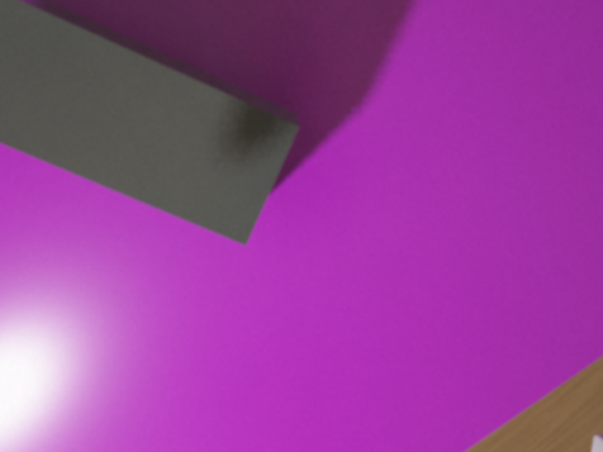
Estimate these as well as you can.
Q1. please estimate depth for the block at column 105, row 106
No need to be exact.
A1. 12 centimeters.

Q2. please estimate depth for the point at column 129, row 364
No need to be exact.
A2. 18 centimeters.

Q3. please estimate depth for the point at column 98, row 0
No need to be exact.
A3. 15 centimeters.

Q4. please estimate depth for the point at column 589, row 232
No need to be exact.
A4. 17 centimeters.

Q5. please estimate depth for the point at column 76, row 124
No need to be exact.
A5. 12 centimeters.

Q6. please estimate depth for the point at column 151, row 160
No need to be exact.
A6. 12 centimeters.

